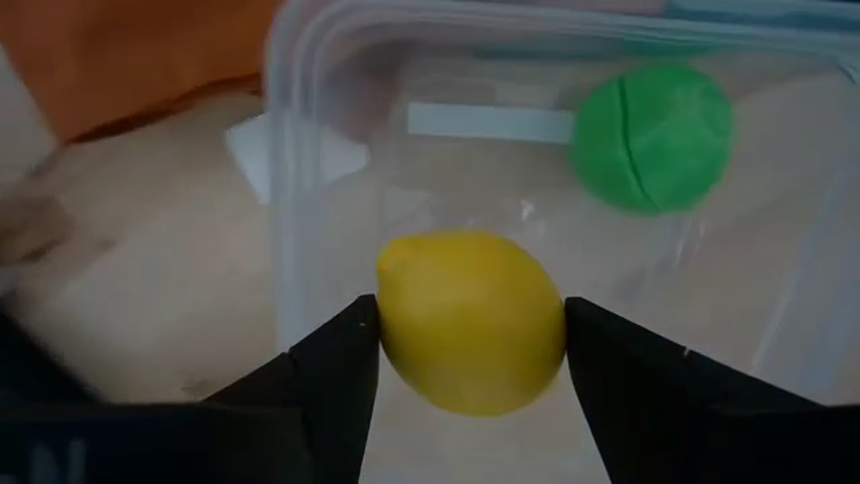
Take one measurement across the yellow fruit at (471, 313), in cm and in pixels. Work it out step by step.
Actual size ≈ 4.4 cm
Edges: (468, 231), (475, 415)
Size in the image = √((475 − 468)² + (415 − 231)²) = 184 px
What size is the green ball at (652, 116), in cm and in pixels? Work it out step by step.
Actual size ≈ 4.9 cm
Edges: (645, 214), (657, 64)
Size in the image = √((657 − 645)² + (214 − 64)²) = 150 px
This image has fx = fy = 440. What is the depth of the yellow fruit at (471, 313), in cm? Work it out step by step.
Depth = focal length × actual size ÷ size in the image = 440 × 4.4 ÷ 184 = 10.5 cm
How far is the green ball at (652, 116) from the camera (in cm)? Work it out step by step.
Depth = focal length × actual size ÷ size in the image = 440 × 4.9 ÷ 150 = 14.4 cm
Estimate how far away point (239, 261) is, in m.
0.203
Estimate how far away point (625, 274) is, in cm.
20.3
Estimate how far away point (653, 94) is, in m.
0.135
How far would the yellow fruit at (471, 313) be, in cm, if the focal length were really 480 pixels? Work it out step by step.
Depth = focal length × actual size ÷ size in the image = 480 × 4.4 ÷ 184 = 11.5 cm
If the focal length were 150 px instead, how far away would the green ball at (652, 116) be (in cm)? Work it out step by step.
Depth = focal length × actual size ÷ size in the image = 150 × 4.9 ÷ 150 = 4.9 cm
